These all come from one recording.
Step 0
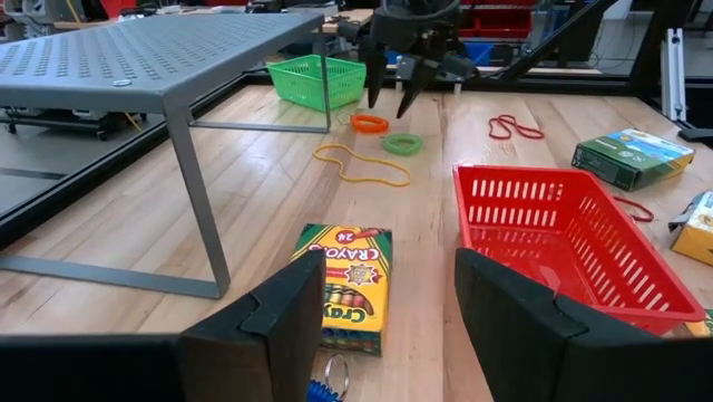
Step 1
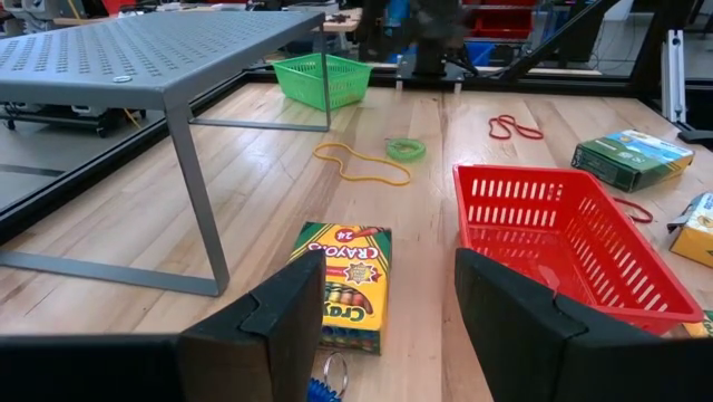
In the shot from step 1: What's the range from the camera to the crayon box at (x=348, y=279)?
246 millimetres
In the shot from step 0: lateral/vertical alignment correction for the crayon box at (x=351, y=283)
left: 16 millimetres; down: 78 millimetres
